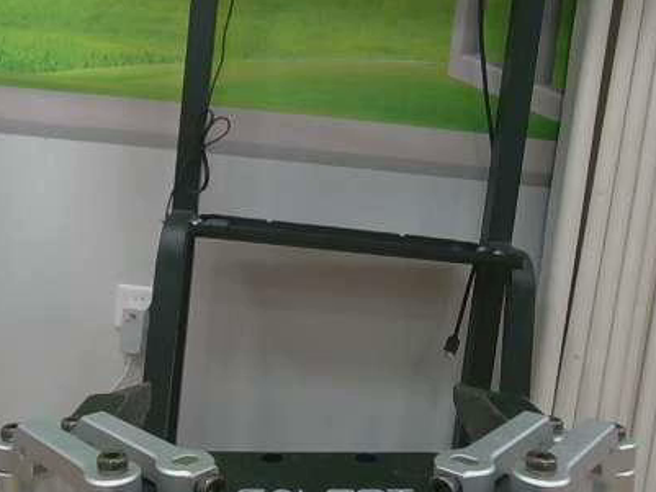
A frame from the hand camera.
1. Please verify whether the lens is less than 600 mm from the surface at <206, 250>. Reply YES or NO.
NO.
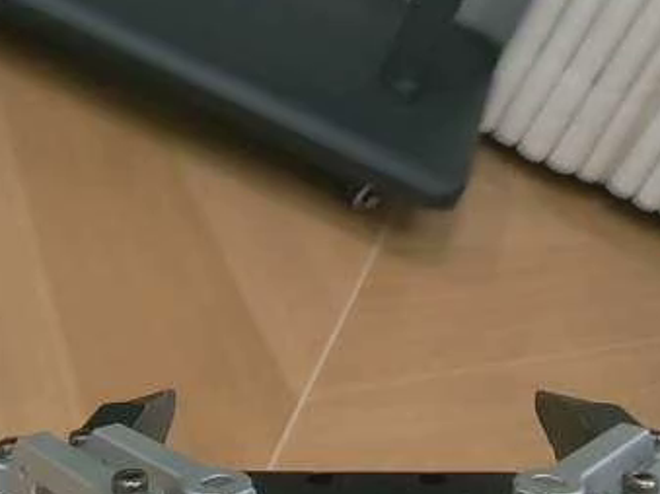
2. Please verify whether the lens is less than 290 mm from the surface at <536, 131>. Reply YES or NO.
NO.
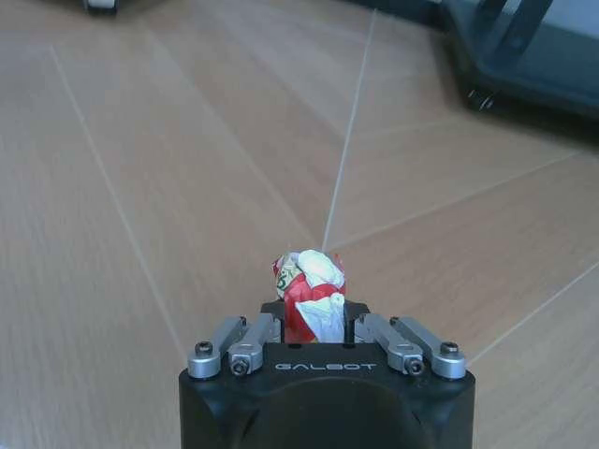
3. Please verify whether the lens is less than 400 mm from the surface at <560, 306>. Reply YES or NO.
YES.
